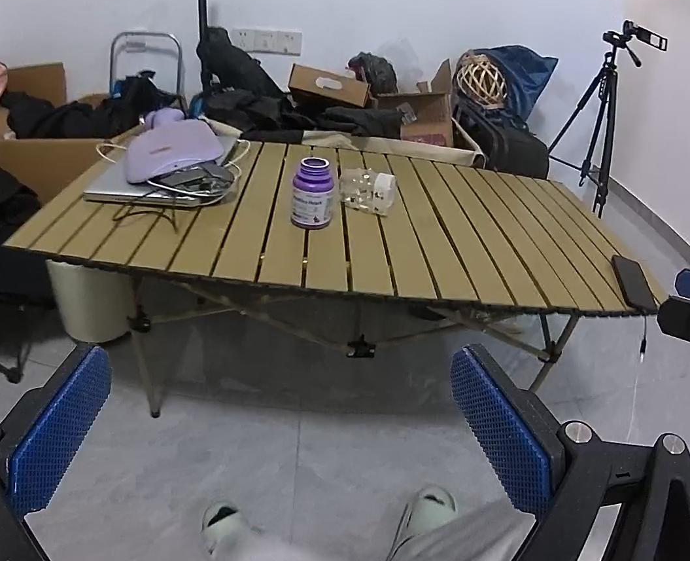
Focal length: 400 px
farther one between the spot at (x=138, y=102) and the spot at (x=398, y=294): The spot at (x=138, y=102).
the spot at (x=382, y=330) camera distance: 72 cm.
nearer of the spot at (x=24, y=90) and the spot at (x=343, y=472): The spot at (x=343, y=472).
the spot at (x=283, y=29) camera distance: 119 cm.
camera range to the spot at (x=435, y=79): 120 cm.
